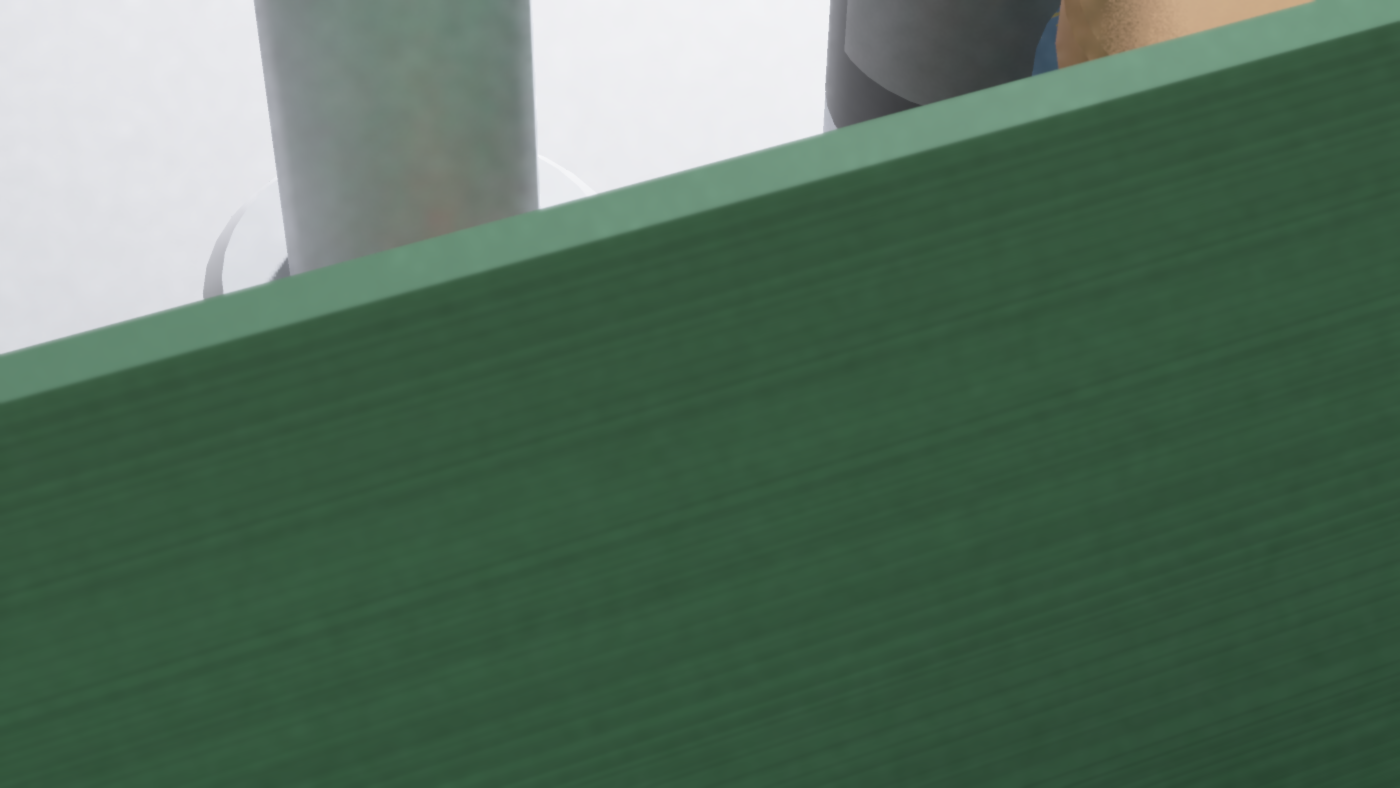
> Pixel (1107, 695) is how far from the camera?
39.7 centimetres.
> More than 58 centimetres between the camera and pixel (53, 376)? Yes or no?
No.
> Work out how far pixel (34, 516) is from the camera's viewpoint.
29.0 centimetres.
